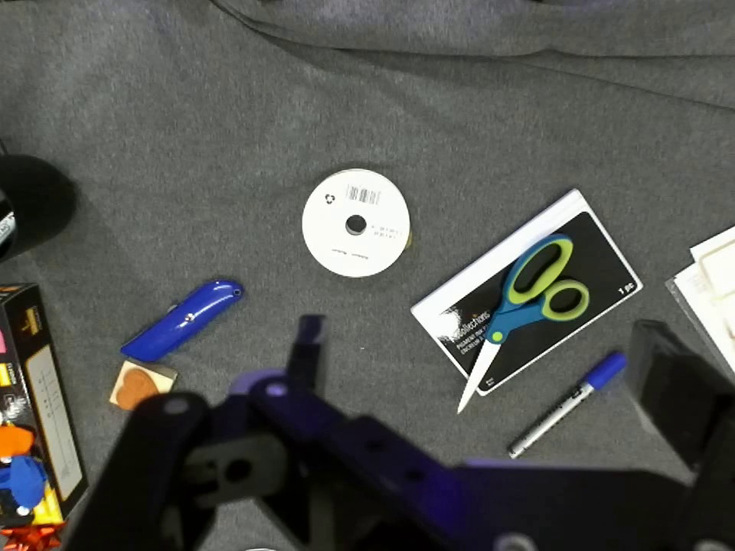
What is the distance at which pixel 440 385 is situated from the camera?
23.39 inches

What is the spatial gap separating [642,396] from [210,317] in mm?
472

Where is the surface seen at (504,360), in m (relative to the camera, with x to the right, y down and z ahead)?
(0.139, 0.086, 0.569)

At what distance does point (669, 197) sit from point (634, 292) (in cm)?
9.7

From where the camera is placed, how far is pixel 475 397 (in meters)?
0.60

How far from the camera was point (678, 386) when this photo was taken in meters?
0.13

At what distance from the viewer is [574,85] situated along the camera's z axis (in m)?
0.50

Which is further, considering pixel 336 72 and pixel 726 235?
pixel 726 235

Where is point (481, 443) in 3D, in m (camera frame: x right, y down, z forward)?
(0.127, 0.186, 0.618)

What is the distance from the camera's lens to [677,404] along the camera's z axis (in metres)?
0.13

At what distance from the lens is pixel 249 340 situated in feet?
1.92

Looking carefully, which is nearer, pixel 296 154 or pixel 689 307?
pixel 296 154

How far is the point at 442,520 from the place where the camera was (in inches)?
2.85

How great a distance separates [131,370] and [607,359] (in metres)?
0.49

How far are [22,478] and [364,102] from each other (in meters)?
0.49

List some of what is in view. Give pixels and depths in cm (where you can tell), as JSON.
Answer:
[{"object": "blue utility knife", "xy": [183, 320], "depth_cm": 55.8}, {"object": "wooden stamp", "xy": [145, 387]}, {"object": "black-and-white pack", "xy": [475, 313], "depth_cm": 55.3}, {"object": "blue-capped marker", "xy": [567, 405], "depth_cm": 59.1}]

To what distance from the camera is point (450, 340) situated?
1.846 ft

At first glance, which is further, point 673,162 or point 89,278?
point 89,278
